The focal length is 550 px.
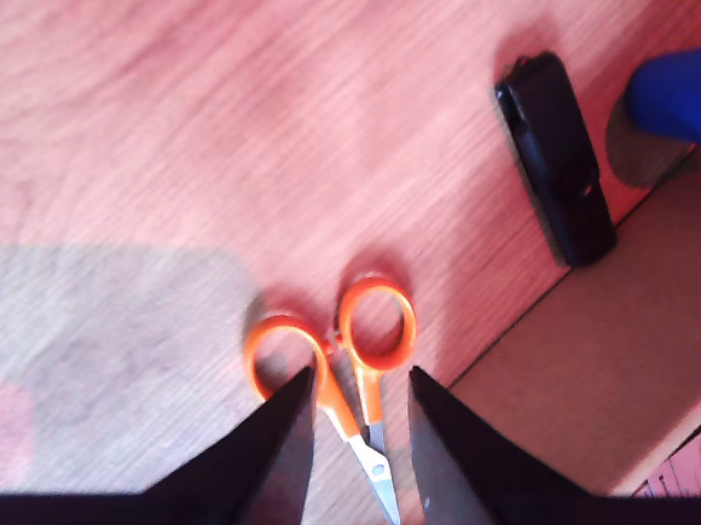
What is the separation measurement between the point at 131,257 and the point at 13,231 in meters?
0.03

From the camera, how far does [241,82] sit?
143mm

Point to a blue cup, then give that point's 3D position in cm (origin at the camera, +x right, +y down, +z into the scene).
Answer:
(684,92), at (9.5, -4.9, 15.7)

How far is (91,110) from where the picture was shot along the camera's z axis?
134 mm

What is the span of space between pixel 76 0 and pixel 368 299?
4.31 inches

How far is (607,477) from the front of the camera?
13.0 centimetres

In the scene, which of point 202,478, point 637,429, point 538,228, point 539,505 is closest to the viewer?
point 539,505

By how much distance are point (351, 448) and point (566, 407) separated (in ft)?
0.24

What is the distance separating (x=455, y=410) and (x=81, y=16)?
4.74 inches

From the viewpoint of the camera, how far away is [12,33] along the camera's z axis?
0.408ft

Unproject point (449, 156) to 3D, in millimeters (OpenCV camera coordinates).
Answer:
(30, -33, 168)

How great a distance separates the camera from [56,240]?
0.14 m

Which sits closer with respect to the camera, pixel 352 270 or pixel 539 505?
pixel 539 505

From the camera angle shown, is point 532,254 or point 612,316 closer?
point 612,316

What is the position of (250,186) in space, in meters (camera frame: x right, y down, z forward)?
(-0.027, -0.021, 0.152)

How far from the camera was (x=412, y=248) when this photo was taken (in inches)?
6.83

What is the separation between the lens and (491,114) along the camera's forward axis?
16.9 centimetres

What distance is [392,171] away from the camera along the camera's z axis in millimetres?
164

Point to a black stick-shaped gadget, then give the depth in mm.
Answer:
(554, 158), 168 mm

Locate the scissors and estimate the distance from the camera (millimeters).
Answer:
(348, 340), 169 millimeters
